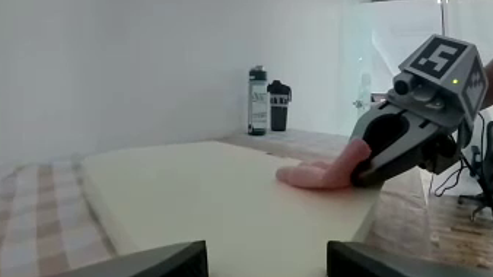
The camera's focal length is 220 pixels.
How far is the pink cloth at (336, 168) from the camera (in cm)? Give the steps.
True size ≈ 8.2 cm
Edge pixels: (292, 186), (369, 155)
Size in the image = √((369 - 292)² + (186 - 155)²) = 83 px
Distance from the camera = focal length × true size / size in the image = 220 × 8.2 / 83 = 21.7 cm
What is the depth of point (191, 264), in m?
0.07
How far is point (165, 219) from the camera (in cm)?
12.7
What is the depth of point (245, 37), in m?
0.84
